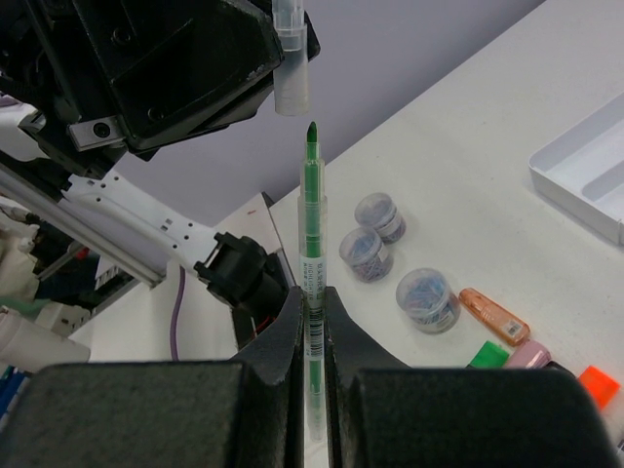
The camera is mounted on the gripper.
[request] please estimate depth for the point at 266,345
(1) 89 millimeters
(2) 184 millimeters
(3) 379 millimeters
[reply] (1) 89 millimeters
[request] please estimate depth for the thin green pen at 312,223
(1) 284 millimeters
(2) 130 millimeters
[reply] (2) 130 millimeters
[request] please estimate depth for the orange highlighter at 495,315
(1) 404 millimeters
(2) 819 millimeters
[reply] (1) 404 millimeters
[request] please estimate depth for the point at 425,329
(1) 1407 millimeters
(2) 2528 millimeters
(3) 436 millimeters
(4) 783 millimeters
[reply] (3) 436 millimeters
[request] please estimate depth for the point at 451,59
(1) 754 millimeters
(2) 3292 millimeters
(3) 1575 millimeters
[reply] (1) 754 millimeters
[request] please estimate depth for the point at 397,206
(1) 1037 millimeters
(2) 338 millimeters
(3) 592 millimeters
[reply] (3) 592 millimeters
